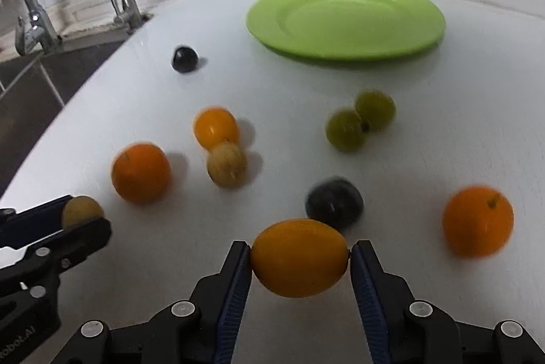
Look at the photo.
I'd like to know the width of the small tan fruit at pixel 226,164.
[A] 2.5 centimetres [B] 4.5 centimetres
A
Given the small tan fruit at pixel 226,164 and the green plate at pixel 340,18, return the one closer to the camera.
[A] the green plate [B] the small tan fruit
B
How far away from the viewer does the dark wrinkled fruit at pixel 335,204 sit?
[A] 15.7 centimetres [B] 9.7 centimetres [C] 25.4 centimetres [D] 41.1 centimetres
A
